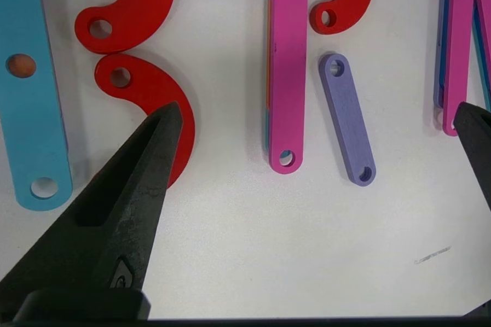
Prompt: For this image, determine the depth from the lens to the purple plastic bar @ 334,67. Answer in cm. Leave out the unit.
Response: 21.3

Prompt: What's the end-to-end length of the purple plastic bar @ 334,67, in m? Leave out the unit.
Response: 0.087

